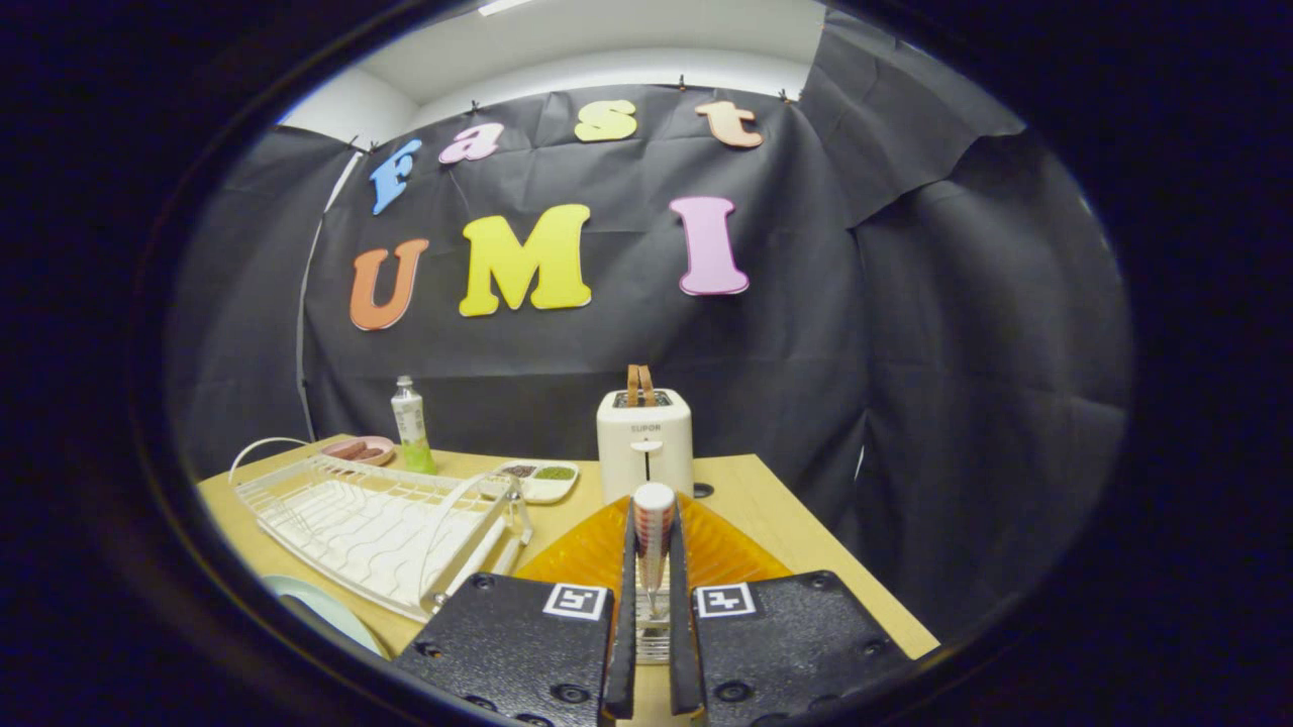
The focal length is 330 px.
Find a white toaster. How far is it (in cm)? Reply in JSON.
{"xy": [643, 432], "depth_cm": 38.0}
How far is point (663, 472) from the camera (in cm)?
38.0
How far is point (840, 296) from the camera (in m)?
0.72
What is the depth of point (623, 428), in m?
0.38
